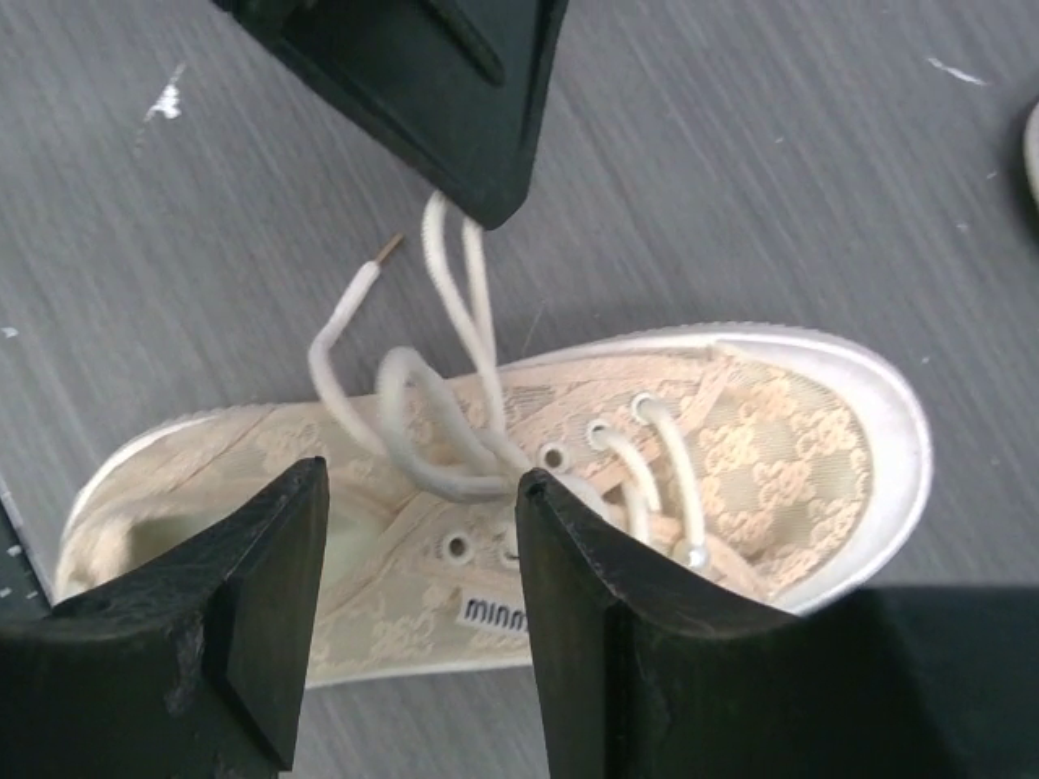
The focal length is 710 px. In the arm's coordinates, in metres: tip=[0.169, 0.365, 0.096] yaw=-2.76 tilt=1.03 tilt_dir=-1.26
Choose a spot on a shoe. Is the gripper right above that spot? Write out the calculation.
Shoe: at (731, 434)
Going straight down, the gripper lands at: (411, 486)
Gap right in the picture: about 0.097 m
Gap up in the picture: about 0.015 m
Picture right, in the arm's axes = (cos(yaw), sin(yaw)) = (cos(-2.76), sin(-2.76)) = (-0.928, -0.372)
Picture up, in the arm's axes = (-sin(yaw), cos(yaw)) = (0.372, -0.928)
Move = gap right * picture right + gap up * picture up = 0.097 * (-0.928, -0.372) + 0.015 * (0.372, -0.928) = (-0.084, -0.050) m
Goal = tip + move = (0.169, 0.365) + (-0.084, -0.050) = (0.085, 0.315) m
Length of the move = sqrt((-0.084)^2 + (-0.050)^2) = 0.098 m
Lined up (within 0.02 m)? 0.098 >= 0.02, so no
